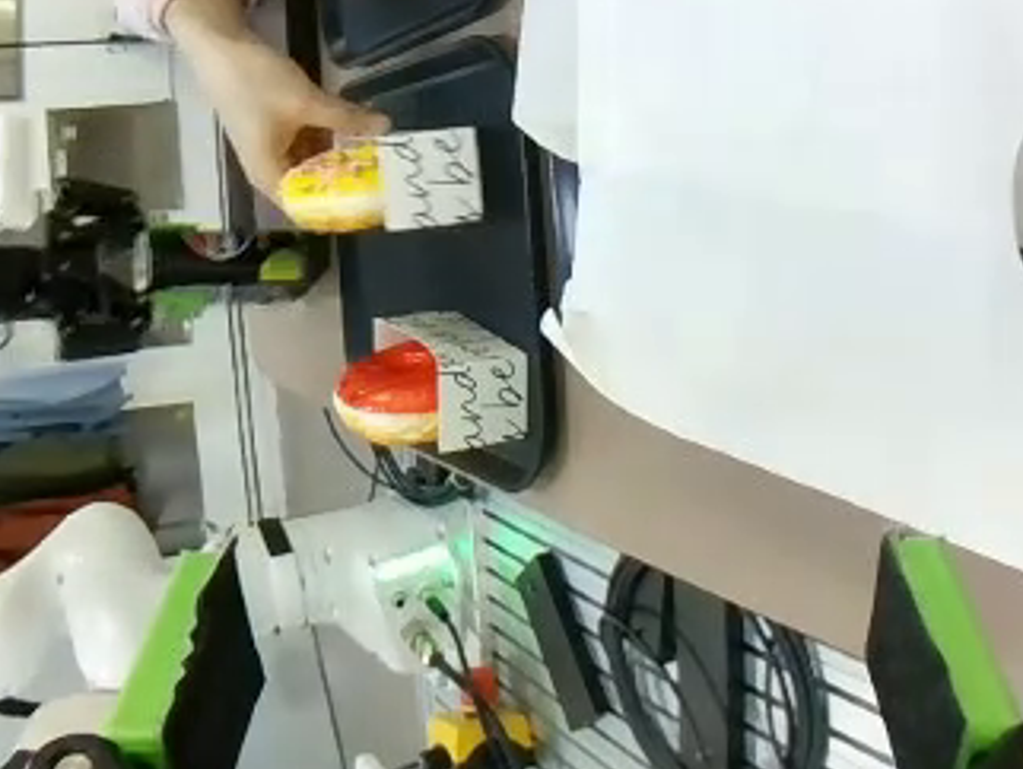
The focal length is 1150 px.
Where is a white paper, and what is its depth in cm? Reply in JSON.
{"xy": [430, 163], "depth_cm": 62.5}
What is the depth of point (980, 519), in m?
0.308
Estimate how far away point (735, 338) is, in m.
0.425
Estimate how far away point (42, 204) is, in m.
0.684
